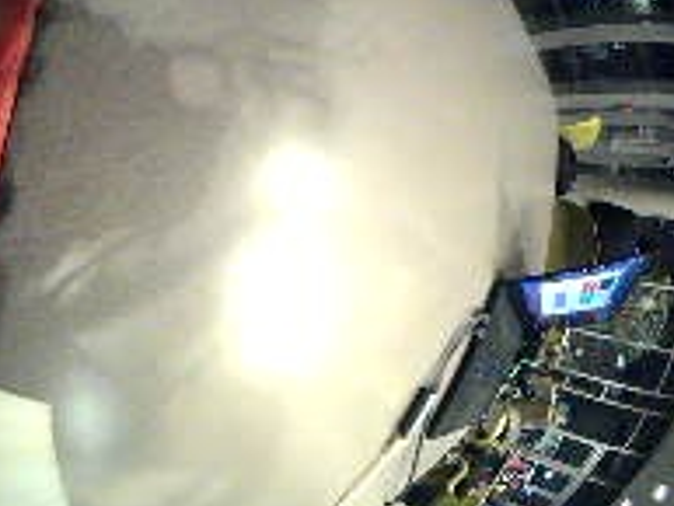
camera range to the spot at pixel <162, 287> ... 10.3 cm
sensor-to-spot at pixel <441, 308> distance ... 26.6 cm
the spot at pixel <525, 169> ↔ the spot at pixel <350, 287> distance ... 45.7 cm
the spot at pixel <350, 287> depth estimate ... 17.5 cm
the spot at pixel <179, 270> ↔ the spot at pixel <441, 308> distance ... 24.6 cm
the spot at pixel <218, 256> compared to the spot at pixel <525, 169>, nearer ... the spot at pixel <218, 256>
